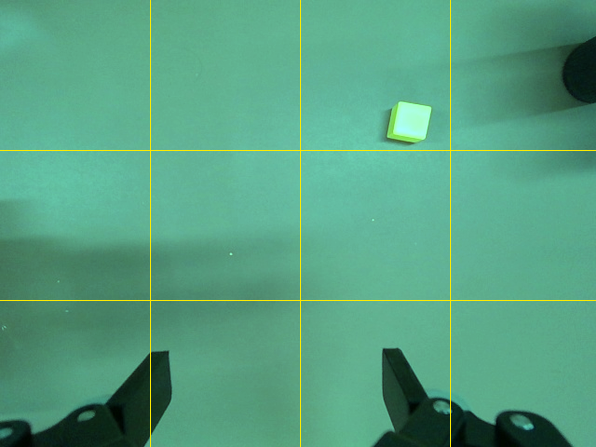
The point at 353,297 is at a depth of 24 inches.
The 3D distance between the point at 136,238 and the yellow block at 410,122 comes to 19 inches.
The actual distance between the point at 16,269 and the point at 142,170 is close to 11 inches.
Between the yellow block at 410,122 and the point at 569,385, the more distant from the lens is the point at 569,385.
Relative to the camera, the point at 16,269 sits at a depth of 25 inches.
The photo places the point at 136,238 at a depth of 24 inches.
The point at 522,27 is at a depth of 22 inches.
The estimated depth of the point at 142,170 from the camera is 24 inches.
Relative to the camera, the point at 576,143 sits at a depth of 22 inches.
